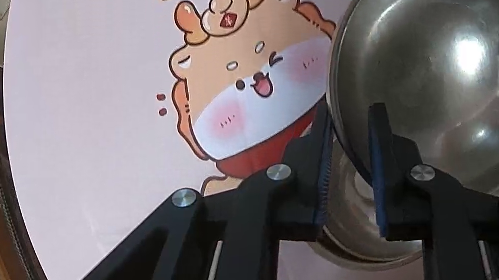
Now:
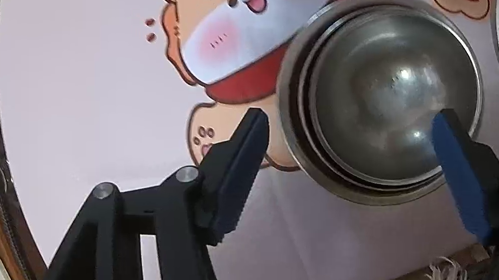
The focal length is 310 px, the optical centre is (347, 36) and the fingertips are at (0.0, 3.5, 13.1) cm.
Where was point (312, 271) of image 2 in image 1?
out of view
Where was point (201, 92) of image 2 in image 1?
[212, 166]
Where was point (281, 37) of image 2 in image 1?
[286, 122]
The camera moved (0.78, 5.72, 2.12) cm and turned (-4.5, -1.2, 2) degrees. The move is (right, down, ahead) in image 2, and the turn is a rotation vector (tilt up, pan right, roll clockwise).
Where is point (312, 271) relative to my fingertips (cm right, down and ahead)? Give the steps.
Match in image 1: out of view, so can't triangulate
Estimated depth ≈ 21.3 cm
Right of the camera ≈ -3.0 cm
Down from the camera ≈ 20.6 cm
Offset = (right, down, depth) - fingertips = (-3.0, 20.6, 21.3) - (0.0, 3.5, 13.1) = (-3.0, 17.1, 8.2) cm
Is that point where the fingertips would close? no
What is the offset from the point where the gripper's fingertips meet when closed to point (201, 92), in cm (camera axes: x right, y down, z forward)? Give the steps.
Match in image 1: (212, 166)
Lens distortion: too large to triangulate
Estimated depth ≈ 23.7 cm
Right of the camera ≈ -12.2 cm
Down from the camera ≈ 4.7 cm
Offset = (right, down, depth) - fingertips = (-12.2, 4.7, 23.7) - (0.0, 3.5, 13.1) = (-12.2, 1.2, 10.6) cm
Is that point where the fingertips would close? no
